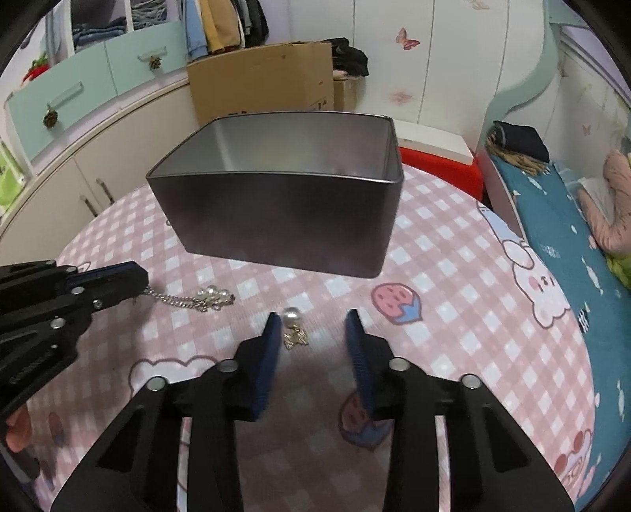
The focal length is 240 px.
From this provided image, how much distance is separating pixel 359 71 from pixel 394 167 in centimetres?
117.4

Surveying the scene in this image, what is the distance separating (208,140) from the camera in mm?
168

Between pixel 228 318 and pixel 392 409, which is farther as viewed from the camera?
pixel 228 318

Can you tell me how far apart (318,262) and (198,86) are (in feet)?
2.958

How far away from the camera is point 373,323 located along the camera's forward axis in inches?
5.05

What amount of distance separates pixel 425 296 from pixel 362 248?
2.02 inches

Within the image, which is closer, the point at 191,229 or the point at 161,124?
the point at 191,229

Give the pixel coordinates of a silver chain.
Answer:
[180,301]

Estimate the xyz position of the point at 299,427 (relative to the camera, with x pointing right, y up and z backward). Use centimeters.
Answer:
(-0.6, -7.8, -9.6)

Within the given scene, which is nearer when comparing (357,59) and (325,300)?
(325,300)

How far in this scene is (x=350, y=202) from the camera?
10.5cm

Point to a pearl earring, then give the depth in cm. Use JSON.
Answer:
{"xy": [293, 315], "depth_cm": 13.1}

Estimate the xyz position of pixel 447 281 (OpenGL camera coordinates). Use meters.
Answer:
(0.088, -0.013, -0.141)

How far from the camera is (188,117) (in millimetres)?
730

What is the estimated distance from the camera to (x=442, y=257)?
0.153 m

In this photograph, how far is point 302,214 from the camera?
0.382 ft

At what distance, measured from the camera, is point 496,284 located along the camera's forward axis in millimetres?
135

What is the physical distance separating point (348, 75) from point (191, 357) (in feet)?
4.059

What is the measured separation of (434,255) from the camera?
0.154 meters
